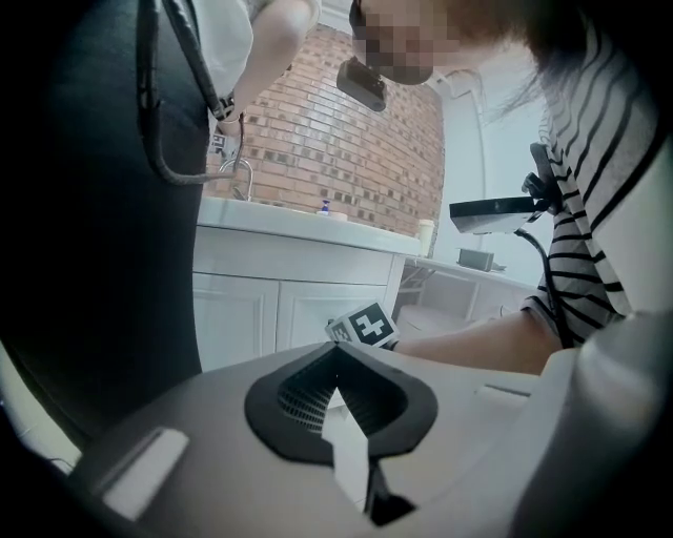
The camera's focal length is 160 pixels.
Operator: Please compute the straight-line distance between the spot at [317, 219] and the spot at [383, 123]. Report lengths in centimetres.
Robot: 105.6 cm
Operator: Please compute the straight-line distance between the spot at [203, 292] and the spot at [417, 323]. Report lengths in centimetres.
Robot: 90.7 cm
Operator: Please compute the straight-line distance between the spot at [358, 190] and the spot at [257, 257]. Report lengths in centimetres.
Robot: 75.5 cm
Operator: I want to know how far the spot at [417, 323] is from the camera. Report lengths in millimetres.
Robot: 771 mm
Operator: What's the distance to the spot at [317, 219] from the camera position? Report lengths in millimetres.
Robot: 292 mm
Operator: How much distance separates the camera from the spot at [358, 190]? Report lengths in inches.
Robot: 33.8 in
